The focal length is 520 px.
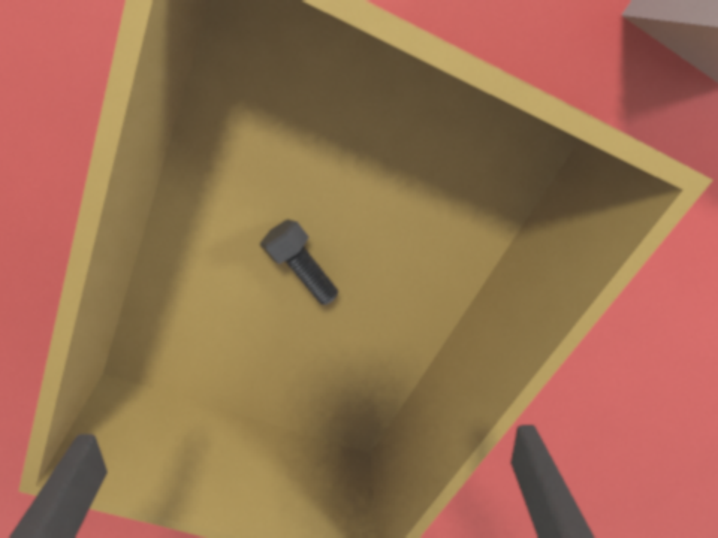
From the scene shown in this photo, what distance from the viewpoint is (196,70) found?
6.86 inches

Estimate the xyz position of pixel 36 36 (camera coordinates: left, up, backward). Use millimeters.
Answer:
(107, 77, -170)

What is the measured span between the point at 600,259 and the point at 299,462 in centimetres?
16.2

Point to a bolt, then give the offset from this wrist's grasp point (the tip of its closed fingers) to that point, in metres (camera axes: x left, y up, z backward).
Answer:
[292,250], offset (0.013, 0.050, -0.068)

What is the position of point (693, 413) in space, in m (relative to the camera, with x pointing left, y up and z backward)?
(-0.169, -0.073, -0.266)

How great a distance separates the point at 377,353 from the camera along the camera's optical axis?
23.6 cm

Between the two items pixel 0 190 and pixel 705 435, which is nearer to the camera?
pixel 0 190

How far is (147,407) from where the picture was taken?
23.1 centimetres

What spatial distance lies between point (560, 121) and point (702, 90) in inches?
3.92

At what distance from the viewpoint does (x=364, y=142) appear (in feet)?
0.618

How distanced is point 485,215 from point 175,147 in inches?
4.71

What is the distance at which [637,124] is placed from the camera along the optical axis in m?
0.192

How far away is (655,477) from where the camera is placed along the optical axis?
28.9 centimetres

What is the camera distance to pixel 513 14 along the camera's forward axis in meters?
0.173

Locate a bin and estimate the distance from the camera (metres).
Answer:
[392, 215], 0.203 metres

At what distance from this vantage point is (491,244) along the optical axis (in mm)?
211

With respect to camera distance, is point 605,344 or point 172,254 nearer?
point 172,254

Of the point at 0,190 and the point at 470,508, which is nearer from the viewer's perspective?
the point at 0,190

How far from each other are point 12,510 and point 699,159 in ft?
1.232
